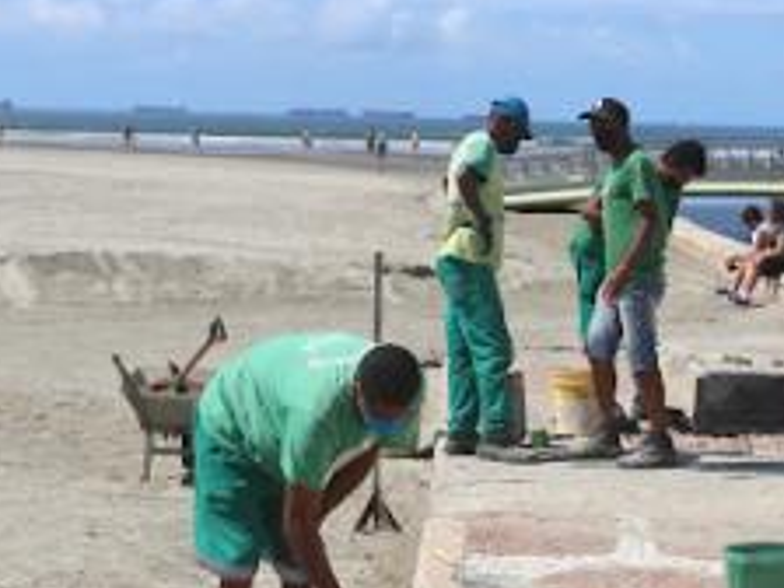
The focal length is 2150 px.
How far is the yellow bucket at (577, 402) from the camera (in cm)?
1112.5
